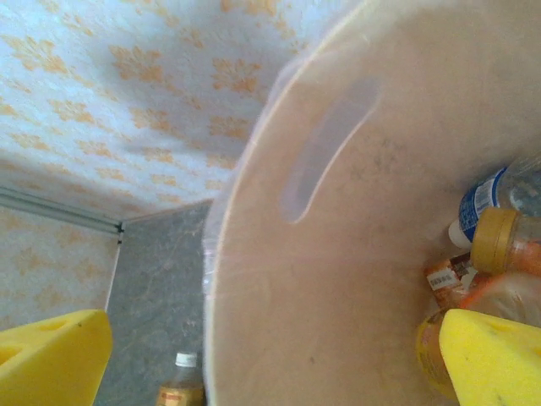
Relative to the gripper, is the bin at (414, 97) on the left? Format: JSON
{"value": false}
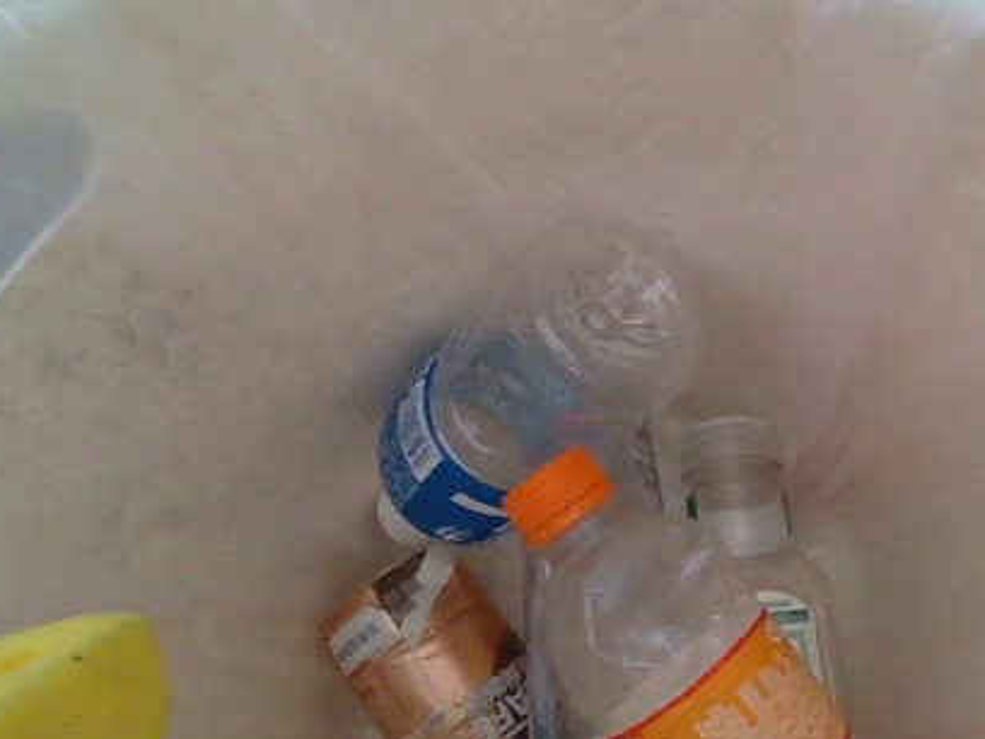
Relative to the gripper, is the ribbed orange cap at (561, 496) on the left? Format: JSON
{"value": true}
